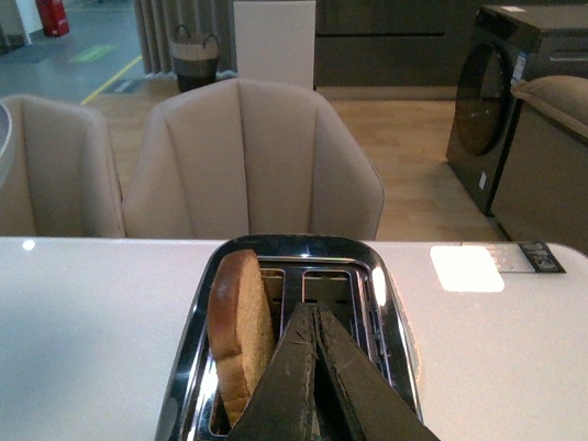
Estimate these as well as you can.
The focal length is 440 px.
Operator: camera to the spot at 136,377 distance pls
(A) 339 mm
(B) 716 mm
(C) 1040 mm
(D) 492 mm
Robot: (D) 492 mm
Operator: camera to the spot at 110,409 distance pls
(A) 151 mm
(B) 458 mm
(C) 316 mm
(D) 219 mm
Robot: (B) 458 mm
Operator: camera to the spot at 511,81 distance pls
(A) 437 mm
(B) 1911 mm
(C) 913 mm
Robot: (B) 1911 mm
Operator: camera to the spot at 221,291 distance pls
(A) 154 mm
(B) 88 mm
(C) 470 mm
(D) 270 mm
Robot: (D) 270 mm
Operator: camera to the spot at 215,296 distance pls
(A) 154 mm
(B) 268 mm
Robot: (B) 268 mm
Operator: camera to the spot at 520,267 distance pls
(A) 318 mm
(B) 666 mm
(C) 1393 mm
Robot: (B) 666 mm
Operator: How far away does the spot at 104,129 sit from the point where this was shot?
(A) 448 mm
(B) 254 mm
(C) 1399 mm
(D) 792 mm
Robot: (D) 792 mm
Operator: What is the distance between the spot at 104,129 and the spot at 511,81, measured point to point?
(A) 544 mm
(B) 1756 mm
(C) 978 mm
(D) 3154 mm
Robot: (B) 1756 mm
